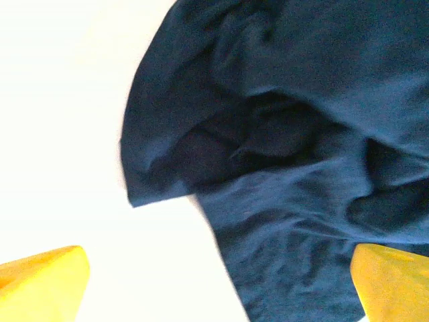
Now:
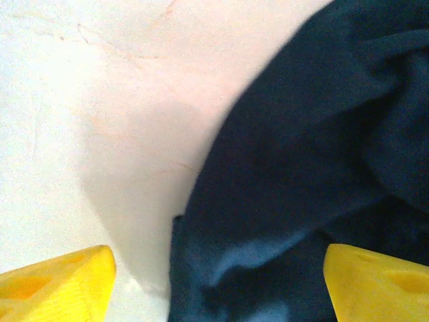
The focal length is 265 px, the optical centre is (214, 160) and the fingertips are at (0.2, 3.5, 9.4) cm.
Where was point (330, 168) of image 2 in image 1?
[199, 93]
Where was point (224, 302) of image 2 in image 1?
[156, 179]
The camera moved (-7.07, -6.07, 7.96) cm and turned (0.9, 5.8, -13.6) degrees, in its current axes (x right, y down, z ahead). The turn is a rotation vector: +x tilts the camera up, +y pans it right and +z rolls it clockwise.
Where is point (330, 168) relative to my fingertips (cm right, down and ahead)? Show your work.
Same point in image 1: (199, 93)
Lens distortion: small
With the camera's turn undone = (199, 93) rotated by (-0.9, -5.8, 13.6) degrees = (188, 92)
Disparity in x = 188 − 330 = -142 px
Pixels from centre = 188 − 214 = -26 px
Depth = (focal length × move right − pixels from centre × move ahead) / disparity = (265 × (-7.07) − (-26) × 7.96) / (-142) = (-1873.55 − (-206.96)) / (-142) = -1666.59 / (-142) = 11.7 cm
Right of the camera = (x − centre x) × depth / focal length = (330 − 214) × 11.7 / 265 = 5.1 cm
Down from the camera = (y − centre y) × depth / focal length = (168 − 160) × 11.7 / 265 = 0.4 cm
From the fingertips = (right, down, depth) − fingertips = (5.1, 0.4, 11.7) − (0.2, 3.5, 9.4) = (4.9, -3.1, 2.3) cm
Would the fingertips close on that exact spot? no
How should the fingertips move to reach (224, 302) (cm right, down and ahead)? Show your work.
Same point in image 1: (156, 179)
Lens distortion: small
With the camera's turn undone = (156, 179) rotated by (-0.9, -5.8, 13.6) degrees = (124, 166)
Disparity in y = 166 − 302 = -136 px
Pixels from centre = 166 − 160 = 6 px
Depth = (focal length × move down − pixels from centre × move ahead) / disparity = (265 × (-6.07) − 6 × 7.96) / (-136) = (-1608.55 − 47.76) / (-136) = -1656.31 / (-136) = 12.2 cm
Right of the camera = (x − centre x) × depth / focal length = (224 − 214) × 12.2 / 265 = 0.5 cm
Down from the camera = (y − centre y) × depth / focal length = (302 − 160) × 12.2 / 265 = 6.5 cm
From the fingertips = (right, down, depth) − fingertips = (0.5, 6.5, 12.2) − (0.2, 3.5, 9.4) = (0.3, 3.0, 2.8) cm
Would the fingertips close on that exact spot? no
